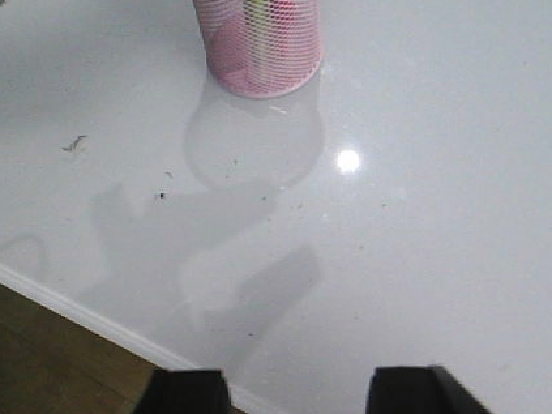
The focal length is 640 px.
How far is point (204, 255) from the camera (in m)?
0.388
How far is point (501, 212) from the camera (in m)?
0.388
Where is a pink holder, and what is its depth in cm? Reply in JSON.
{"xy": [260, 24], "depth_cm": 37.7}
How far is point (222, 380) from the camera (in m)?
0.107
